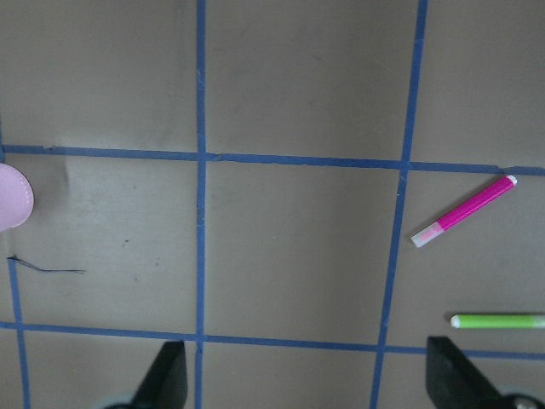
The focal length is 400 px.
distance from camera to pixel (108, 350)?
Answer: 53.7 cm.
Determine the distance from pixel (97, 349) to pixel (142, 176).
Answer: 25.2 cm.
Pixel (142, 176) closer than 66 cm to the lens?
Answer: Yes.
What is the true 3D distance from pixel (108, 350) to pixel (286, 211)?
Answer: 31.1 cm.
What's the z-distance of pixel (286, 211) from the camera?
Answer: 48.0 cm.
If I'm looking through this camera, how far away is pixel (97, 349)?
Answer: 53.8 cm.
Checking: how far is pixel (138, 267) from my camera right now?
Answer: 50.6 cm.
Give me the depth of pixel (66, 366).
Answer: 54.6 cm.
